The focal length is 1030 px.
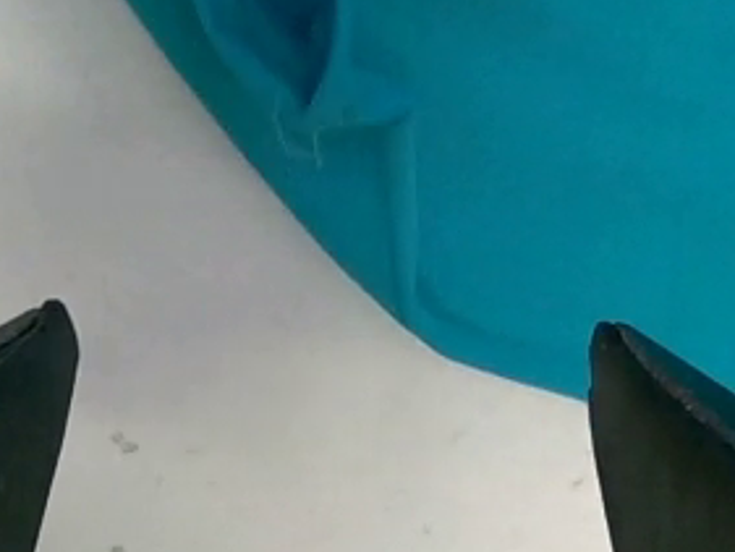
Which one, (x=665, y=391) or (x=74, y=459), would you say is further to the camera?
(x=74, y=459)

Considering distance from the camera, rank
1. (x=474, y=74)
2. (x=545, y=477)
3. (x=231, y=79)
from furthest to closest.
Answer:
(x=545, y=477) > (x=474, y=74) > (x=231, y=79)

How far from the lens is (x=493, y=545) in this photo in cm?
37.4

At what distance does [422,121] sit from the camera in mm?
281

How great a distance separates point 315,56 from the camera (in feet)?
0.853

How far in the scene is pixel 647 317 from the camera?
0.344 meters

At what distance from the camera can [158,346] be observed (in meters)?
0.289

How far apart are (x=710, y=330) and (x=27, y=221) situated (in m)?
0.230

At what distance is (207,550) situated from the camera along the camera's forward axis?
33.2cm

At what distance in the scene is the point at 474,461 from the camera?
0.351 m

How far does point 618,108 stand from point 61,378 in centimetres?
20.6

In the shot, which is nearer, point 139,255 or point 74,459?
point 139,255

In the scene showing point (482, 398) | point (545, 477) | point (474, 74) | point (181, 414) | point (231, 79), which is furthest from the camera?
point (545, 477)

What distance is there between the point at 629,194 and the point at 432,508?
126mm

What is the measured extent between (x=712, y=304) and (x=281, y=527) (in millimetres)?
164

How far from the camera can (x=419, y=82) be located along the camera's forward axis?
275 millimetres

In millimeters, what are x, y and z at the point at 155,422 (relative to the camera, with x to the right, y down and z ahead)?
(-62, 42, 302)

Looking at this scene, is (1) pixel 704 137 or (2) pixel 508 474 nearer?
(1) pixel 704 137

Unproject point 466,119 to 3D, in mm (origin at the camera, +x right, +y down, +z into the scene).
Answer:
(28, -44, 286)

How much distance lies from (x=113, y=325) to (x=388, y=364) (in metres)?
0.086

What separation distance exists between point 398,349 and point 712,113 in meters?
0.121

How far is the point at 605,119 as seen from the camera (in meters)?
0.301

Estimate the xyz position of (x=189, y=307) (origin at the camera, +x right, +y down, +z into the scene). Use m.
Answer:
(-0.050, 0.008, 0.287)
